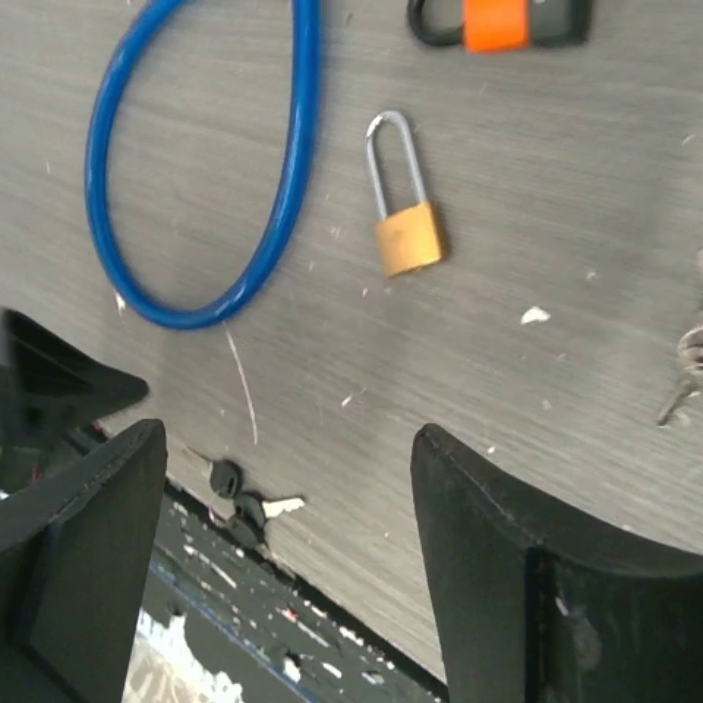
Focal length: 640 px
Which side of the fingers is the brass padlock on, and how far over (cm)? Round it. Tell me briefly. Probably 5 centimetres right.
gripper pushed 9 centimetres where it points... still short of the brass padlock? yep
